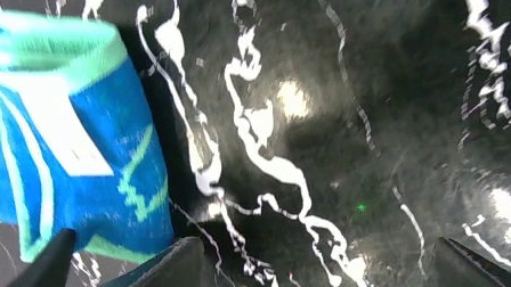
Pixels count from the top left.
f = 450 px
the towel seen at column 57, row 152 horizontal side vs hand:
left
the small white label from gripper fingertips:
15.4 centimetres
approach-axis distance from the gripper tips to the towel:
8.4 centimetres
